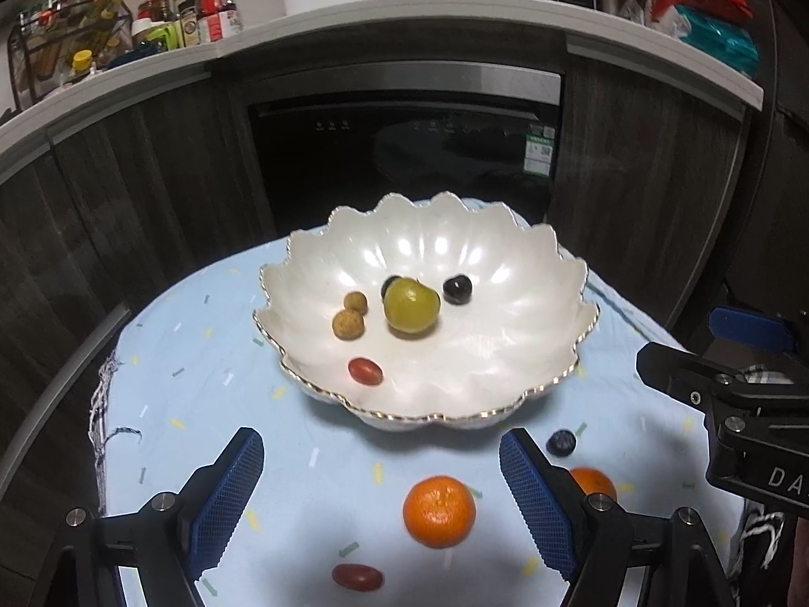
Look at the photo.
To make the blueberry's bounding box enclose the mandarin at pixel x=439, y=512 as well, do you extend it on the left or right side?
left
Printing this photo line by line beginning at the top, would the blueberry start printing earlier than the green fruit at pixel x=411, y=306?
no
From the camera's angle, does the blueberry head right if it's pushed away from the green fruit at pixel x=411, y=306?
yes
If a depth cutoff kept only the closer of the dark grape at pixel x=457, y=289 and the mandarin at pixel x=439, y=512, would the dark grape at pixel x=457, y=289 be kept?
no
